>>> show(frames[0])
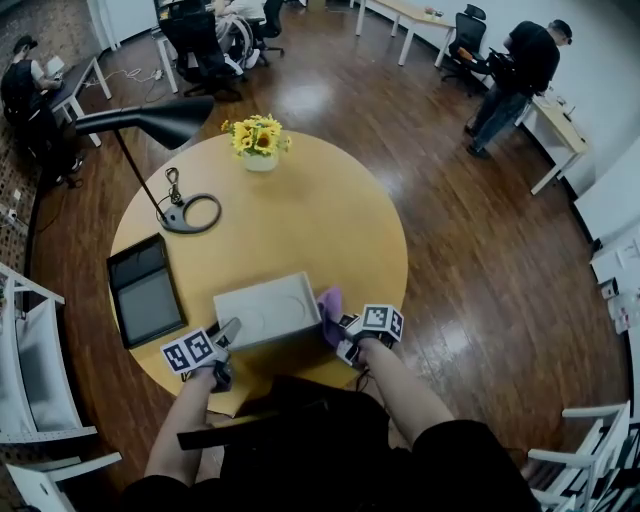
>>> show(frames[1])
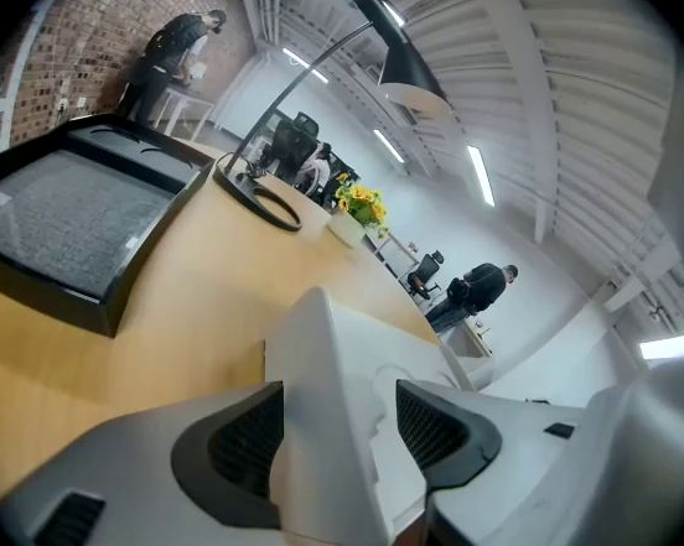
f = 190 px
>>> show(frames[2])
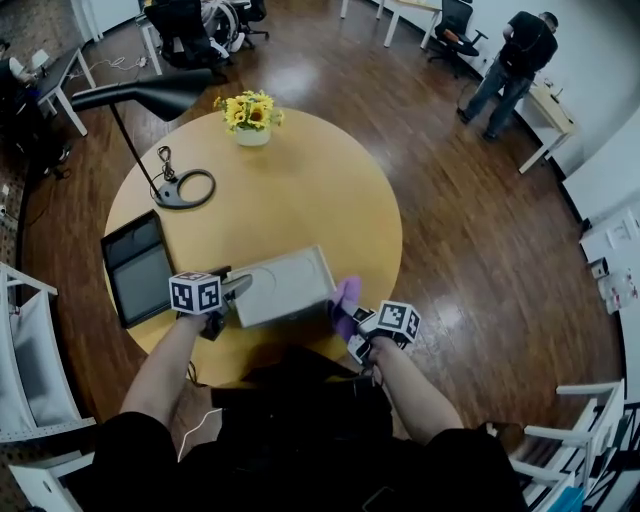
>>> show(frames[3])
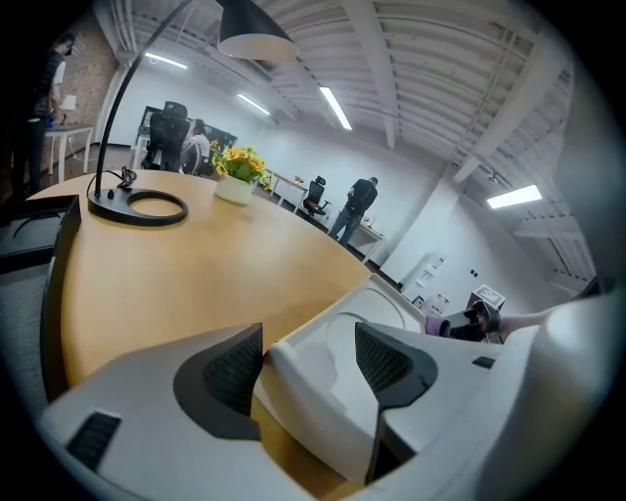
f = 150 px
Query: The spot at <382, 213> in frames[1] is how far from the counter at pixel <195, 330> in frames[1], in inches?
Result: 21.8 in
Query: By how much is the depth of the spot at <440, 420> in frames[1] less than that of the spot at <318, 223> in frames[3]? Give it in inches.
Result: 149.0 in
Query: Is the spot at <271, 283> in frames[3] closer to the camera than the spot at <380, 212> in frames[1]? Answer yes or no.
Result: yes
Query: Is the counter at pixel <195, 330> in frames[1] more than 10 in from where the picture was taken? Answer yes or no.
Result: no
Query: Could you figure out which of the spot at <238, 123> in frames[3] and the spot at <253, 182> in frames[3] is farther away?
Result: the spot at <238, 123> in frames[3]
